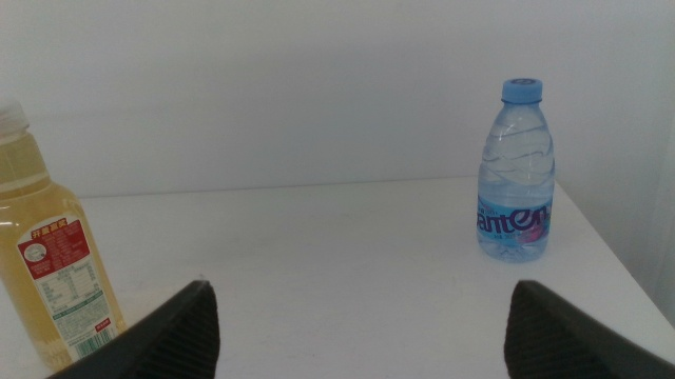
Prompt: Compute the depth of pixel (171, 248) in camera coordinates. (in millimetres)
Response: 526 millimetres.

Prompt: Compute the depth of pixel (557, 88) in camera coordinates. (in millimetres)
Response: 569 millimetres.

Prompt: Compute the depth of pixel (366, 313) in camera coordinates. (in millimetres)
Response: 398 millimetres.

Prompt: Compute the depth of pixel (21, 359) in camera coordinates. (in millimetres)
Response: 389 millimetres.

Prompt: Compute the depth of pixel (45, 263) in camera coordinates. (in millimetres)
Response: 306 millimetres.

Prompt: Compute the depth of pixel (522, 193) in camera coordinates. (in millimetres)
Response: 419 millimetres.

